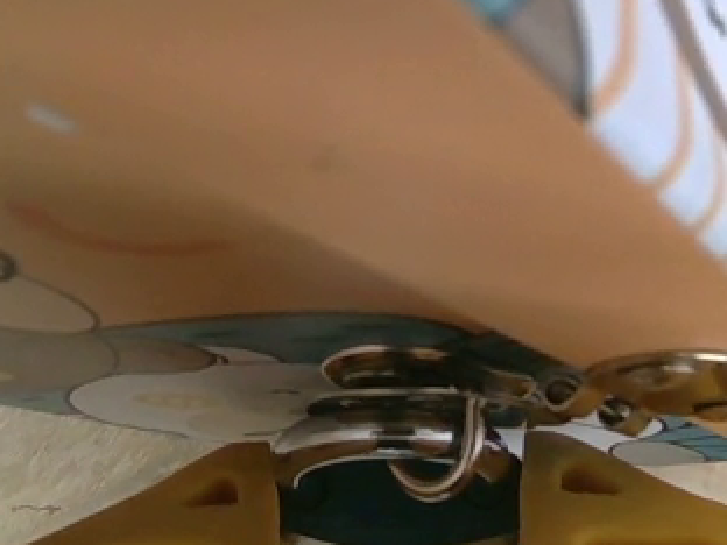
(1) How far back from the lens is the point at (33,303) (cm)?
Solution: 8.0cm.
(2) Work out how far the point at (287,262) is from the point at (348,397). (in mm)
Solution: 30mm.
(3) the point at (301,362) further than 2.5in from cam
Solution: Yes.
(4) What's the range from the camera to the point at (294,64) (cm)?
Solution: 4.4cm.
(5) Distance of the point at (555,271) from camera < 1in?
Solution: No.
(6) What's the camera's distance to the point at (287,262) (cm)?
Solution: 6.6cm.
